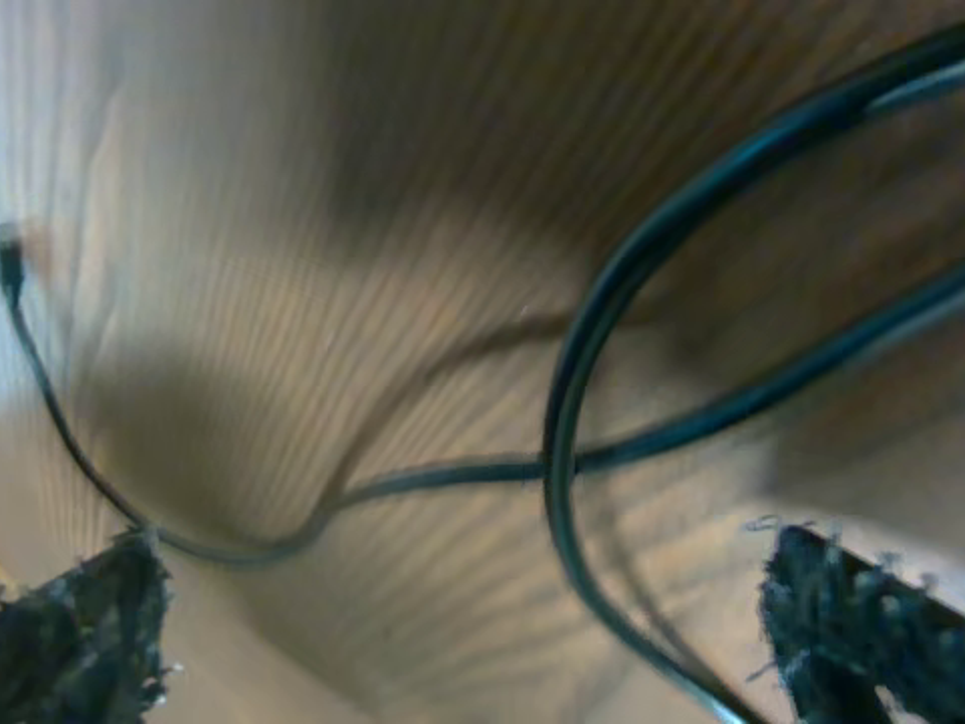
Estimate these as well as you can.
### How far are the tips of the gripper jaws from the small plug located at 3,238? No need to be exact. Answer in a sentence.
From the fingertips, the distance to the small plug located at 3,238 comes to 10 inches.

